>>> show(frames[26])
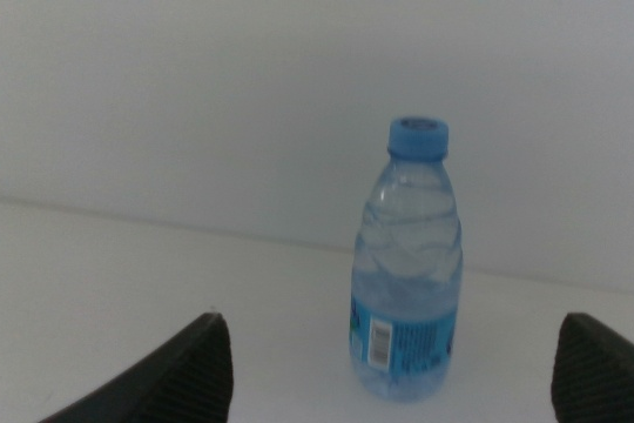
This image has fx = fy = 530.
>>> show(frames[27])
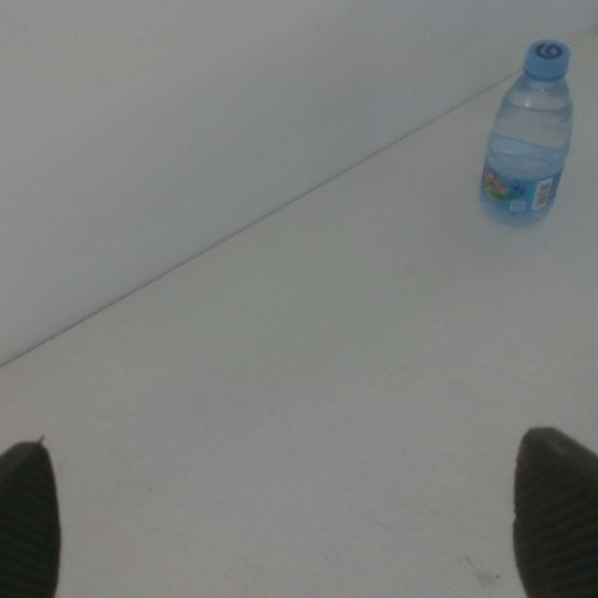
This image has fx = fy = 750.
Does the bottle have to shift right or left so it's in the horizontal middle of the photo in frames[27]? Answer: left
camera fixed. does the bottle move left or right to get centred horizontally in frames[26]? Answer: left
